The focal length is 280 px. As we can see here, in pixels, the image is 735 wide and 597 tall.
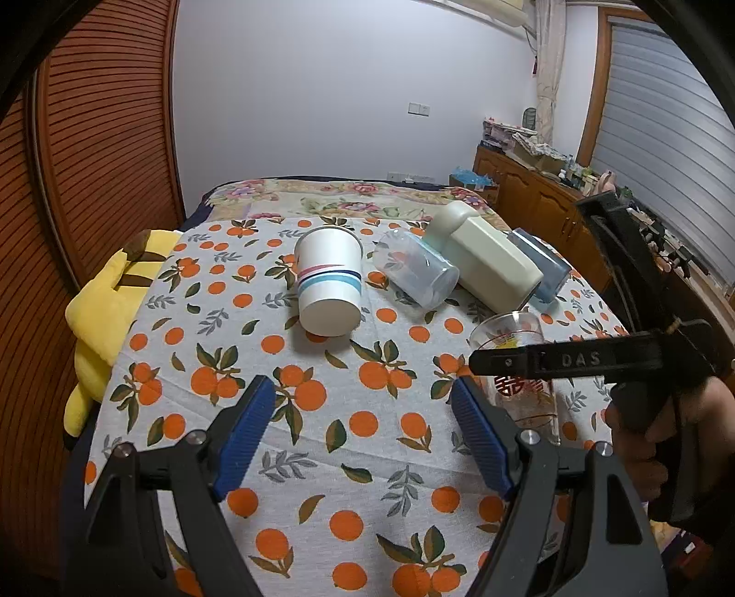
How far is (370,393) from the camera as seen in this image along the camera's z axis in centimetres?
21.2

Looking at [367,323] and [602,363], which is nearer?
[602,363]

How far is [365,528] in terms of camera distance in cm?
13.5

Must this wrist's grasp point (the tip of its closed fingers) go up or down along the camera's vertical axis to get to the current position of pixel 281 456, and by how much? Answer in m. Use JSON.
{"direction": "down", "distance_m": 0.066}

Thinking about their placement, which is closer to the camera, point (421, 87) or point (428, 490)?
point (428, 490)

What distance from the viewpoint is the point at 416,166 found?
2105 mm

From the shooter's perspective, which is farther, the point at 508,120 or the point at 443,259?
the point at 508,120

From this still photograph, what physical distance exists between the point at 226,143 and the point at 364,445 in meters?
2.209

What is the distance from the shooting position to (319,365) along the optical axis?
225 mm

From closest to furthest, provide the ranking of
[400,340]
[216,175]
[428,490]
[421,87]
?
1. [428,490]
2. [400,340]
3. [421,87]
4. [216,175]

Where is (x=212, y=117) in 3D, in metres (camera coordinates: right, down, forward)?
(-1.099, -1.351, 1.479)

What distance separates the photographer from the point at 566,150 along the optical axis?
4.932ft

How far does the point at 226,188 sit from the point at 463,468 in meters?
1.381

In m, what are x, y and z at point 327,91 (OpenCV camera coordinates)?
(-0.263, -1.510, 1.565)

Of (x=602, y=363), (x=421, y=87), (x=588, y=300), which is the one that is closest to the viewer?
(x=602, y=363)

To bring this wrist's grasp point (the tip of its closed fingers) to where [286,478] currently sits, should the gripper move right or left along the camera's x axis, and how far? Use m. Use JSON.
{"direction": "left", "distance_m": 0.051}

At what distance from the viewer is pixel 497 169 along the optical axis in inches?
72.52

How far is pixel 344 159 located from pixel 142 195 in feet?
5.233

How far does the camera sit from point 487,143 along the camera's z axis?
192.2cm

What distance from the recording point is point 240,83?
4.473 feet

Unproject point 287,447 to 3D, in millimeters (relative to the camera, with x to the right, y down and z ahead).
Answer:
(-52, 97, 169)

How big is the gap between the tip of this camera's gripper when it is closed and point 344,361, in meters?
0.103

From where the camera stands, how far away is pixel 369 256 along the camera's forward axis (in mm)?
355

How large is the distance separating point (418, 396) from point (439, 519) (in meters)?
0.100

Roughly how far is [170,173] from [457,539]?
1.342 meters

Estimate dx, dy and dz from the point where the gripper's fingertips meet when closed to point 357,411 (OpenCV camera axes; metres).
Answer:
(-0.006, 0.044, 0.069)

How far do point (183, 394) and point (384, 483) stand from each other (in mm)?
164
